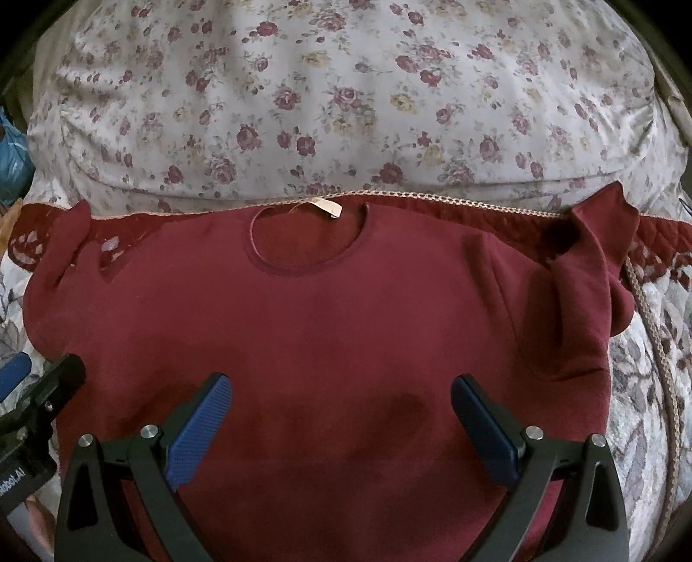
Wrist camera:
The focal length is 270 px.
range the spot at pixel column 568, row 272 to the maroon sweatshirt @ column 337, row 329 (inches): 7
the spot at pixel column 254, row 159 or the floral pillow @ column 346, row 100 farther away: spot at pixel column 254, row 159
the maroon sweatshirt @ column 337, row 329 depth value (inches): 6
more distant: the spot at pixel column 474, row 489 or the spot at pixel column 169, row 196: spot at pixel column 169, row 196
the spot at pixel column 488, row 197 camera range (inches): 10
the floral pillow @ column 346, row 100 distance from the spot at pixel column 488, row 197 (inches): 7
